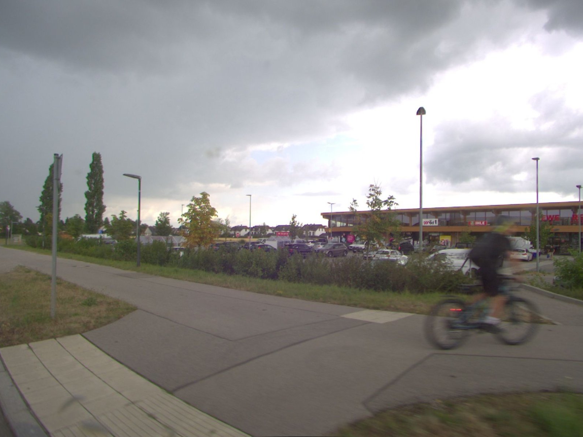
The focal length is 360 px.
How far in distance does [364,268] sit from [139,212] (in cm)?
1024

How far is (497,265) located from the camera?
4192 millimetres

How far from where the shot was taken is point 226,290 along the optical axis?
9.51 metres

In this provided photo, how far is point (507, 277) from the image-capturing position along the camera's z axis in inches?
166

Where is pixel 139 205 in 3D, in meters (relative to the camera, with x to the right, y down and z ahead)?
(-6.79, -0.53, 16.18)

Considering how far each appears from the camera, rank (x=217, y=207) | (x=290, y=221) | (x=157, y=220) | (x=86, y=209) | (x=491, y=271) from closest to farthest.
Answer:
(x=491, y=271), (x=217, y=207), (x=290, y=221), (x=86, y=209), (x=157, y=220)

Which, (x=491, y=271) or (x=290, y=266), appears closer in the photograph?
(x=491, y=271)

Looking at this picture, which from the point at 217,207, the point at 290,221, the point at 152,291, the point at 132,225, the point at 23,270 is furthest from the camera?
the point at 290,221

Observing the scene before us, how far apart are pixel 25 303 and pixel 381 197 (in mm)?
11319

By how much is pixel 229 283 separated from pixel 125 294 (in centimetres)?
293

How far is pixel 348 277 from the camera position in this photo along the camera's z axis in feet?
38.3

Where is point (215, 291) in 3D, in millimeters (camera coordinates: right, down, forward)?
(-2001, 1833, 9405)

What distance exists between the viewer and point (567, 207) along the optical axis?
5740cm

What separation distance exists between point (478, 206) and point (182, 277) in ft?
217

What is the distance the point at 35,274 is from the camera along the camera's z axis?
42.5 ft

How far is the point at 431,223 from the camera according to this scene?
217 ft

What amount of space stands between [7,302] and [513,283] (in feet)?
28.5

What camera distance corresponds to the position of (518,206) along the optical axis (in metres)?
61.1

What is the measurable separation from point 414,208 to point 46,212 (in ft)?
232

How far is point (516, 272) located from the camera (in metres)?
4.14

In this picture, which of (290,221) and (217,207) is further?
(290,221)

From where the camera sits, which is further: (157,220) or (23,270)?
(157,220)

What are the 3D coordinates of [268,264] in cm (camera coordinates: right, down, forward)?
(-94, 182, 1455)
